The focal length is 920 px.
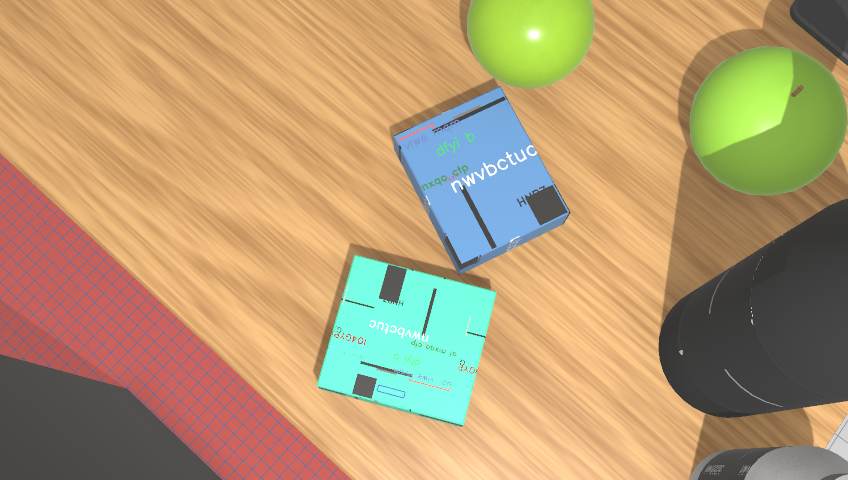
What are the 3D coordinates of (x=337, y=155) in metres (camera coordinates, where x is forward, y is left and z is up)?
(0.556, 0.052, 0.051)

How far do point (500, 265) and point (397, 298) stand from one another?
71 mm

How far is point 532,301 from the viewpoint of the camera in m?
0.536

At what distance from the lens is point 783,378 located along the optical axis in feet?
1.259

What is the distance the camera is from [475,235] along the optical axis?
0.517 meters

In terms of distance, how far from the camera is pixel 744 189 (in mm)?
517

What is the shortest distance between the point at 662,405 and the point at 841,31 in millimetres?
259

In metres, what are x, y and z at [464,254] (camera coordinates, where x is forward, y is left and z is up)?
(0.515, -0.023, -0.008)

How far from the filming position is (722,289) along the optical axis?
430mm

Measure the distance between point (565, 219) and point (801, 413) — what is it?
6.79 inches

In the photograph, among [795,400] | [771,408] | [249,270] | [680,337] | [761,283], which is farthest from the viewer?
[249,270]

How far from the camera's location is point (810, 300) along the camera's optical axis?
1.109ft

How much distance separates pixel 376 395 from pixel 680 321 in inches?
6.58

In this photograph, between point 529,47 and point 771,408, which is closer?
point 771,408

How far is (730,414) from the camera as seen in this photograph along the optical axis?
1.639 ft

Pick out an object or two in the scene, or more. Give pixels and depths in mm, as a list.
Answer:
- box (407, 340): 502 mm

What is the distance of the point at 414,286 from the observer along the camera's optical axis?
1.670 ft

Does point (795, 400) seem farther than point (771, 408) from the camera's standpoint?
No
